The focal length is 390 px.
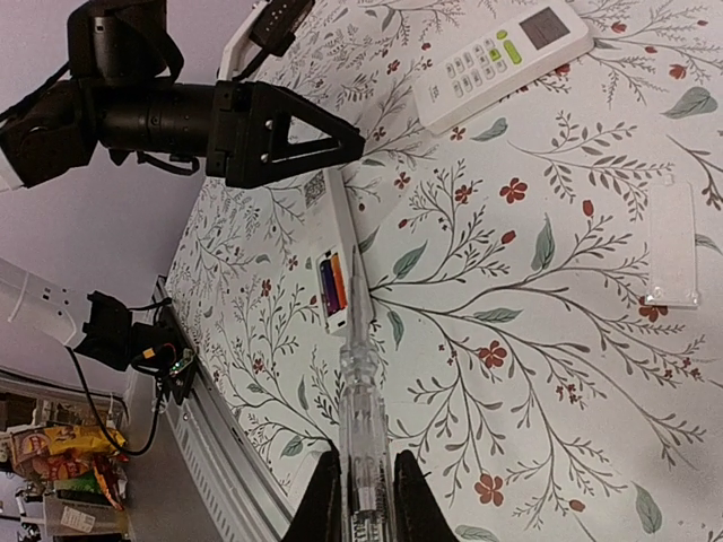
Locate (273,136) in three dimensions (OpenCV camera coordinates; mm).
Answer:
(-55, -82, 225)

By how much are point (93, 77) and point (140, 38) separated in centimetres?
4.8

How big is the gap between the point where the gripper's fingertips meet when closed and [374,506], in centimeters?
2.7

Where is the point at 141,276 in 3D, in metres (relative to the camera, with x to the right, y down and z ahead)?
(-0.422, 0.013, 0.654)

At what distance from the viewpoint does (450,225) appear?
0.24 metres

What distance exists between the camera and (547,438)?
0.531ft

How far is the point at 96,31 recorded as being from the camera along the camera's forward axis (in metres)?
0.18

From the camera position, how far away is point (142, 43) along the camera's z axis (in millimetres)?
196

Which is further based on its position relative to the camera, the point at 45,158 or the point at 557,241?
the point at 45,158

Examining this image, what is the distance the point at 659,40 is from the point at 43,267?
848 mm

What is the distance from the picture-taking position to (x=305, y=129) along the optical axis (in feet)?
1.35

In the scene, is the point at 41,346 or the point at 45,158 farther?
the point at 41,346

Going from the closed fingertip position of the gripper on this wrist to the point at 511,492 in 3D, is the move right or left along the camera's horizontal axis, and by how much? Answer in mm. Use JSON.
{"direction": "right", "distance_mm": 74}

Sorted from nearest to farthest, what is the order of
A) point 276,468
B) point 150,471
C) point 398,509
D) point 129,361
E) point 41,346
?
point 398,509 < point 276,468 < point 129,361 < point 150,471 < point 41,346

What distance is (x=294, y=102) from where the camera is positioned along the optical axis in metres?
0.21

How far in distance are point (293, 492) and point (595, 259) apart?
0.27 m

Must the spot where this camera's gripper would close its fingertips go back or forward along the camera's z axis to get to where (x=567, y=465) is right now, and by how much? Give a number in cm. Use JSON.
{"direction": "forward", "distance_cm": 5.7}

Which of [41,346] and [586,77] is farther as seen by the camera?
[41,346]

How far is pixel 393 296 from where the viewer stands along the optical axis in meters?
0.26

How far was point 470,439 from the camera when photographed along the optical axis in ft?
0.62

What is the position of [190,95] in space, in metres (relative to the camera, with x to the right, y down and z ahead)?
(-0.122, -0.123, 0.235)

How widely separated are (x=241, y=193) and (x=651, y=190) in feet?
1.50

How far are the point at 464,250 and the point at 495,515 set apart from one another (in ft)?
0.50

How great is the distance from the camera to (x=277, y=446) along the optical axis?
0.984ft

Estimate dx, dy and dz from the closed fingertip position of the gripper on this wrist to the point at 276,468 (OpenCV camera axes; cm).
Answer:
(-7.5, 11.7, 20.0)

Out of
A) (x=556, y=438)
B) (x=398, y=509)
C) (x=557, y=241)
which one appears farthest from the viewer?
(x=557, y=241)

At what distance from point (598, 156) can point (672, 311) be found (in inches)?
3.64
